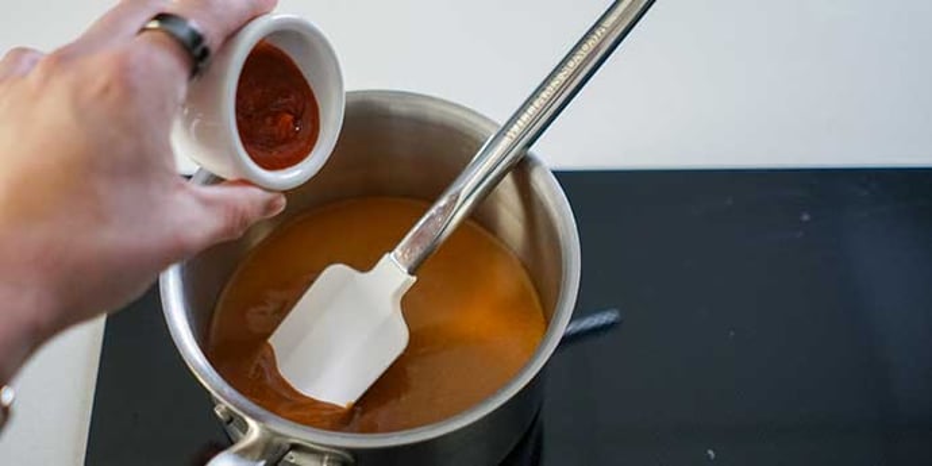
[INFO] the black ring on finger len (inches): 1
[INFO] the orange-brown sauce in pan len (inches): 6
[INFO] measured distance the orange-brown sauce in pan at x=438, y=311 to the black ring on finger at x=183, y=38 (inches): 8
